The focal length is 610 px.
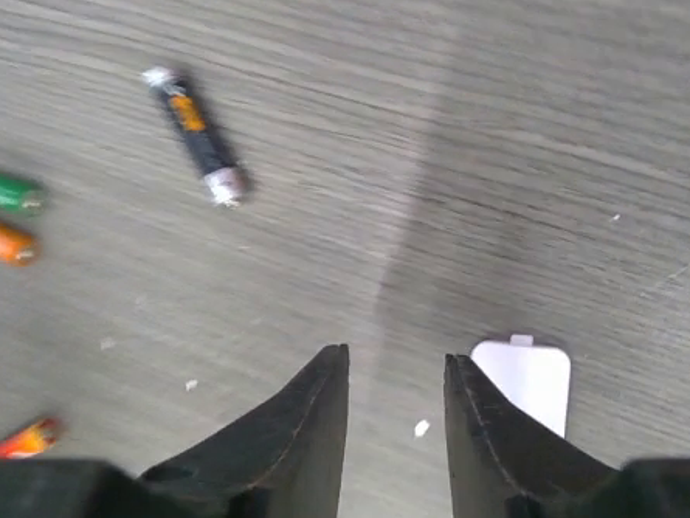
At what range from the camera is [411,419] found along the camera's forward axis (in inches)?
7.14

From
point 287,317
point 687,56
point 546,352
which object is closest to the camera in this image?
point 687,56

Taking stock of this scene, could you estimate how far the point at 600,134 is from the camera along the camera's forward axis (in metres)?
0.147

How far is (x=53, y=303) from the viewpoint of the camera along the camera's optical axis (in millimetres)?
221

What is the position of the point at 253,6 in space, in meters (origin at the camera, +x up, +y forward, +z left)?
(0.069, 0.173, 0.025)

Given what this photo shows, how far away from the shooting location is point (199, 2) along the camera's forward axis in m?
0.178

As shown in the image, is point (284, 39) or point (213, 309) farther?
point (213, 309)

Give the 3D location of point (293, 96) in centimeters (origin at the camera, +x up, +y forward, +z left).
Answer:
(4.5, 17.4, 1.4)

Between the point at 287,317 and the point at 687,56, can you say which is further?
the point at 287,317

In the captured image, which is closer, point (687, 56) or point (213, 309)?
point (687, 56)

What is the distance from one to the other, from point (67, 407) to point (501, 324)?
16.3 centimetres

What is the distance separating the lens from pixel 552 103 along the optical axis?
0.490 feet

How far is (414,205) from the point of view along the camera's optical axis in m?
0.168

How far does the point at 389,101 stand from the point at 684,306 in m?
0.094

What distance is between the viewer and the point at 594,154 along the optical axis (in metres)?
0.148

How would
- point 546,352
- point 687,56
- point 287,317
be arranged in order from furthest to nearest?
point 287,317 > point 546,352 > point 687,56

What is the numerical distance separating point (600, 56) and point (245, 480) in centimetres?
12.7

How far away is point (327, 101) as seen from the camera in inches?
6.71

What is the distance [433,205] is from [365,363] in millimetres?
53

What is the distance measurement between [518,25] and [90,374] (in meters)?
0.181

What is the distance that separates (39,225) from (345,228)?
0.110m

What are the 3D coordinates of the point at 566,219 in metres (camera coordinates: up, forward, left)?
(0.010, 0.154, -0.058)

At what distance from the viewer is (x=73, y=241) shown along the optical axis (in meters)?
0.212
